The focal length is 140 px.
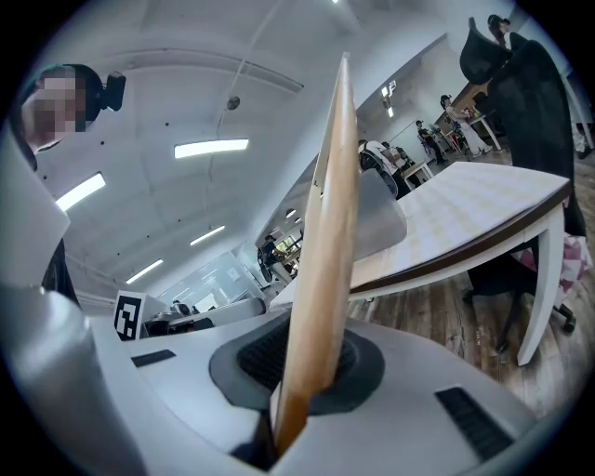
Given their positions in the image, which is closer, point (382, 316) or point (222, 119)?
point (382, 316)

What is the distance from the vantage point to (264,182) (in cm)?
447.9

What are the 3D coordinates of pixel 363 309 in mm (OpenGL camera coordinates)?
(738, -771, -1433)

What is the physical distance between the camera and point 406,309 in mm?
988

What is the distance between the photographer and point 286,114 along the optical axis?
9.274 ft

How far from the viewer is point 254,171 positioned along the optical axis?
4432 mm

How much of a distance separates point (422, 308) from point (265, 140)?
487.9cm

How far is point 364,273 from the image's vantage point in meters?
0.419

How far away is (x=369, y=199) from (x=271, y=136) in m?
4.211

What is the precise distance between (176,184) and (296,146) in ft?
10.953

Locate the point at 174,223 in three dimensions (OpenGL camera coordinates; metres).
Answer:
(-4.275, 0.623, -3.846)

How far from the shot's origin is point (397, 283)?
1.028ft

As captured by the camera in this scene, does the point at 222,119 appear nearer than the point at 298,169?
Yes

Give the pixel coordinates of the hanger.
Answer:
[328,270]

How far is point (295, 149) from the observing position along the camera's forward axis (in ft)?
10.789

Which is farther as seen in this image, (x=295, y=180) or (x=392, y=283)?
(x=295, y=180)

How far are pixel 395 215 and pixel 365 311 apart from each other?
1.375 meters

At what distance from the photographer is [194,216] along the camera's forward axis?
438.3cm
